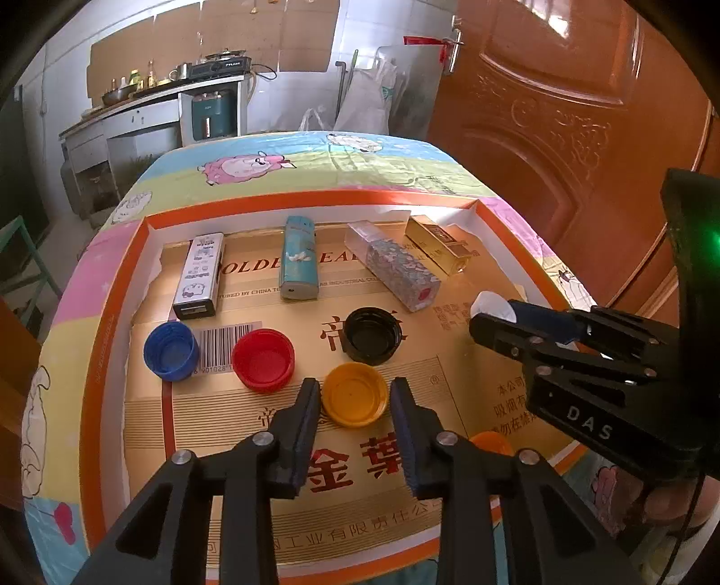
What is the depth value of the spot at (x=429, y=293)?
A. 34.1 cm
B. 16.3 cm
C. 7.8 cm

B.

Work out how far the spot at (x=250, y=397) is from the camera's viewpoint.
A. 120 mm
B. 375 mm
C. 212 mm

A.

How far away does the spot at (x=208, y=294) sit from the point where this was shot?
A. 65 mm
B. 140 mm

B.

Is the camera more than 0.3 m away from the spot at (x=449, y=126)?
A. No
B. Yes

B.

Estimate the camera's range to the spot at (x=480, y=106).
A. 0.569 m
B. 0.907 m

A.

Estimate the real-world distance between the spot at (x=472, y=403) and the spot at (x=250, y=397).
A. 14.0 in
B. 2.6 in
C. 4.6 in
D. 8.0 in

C.

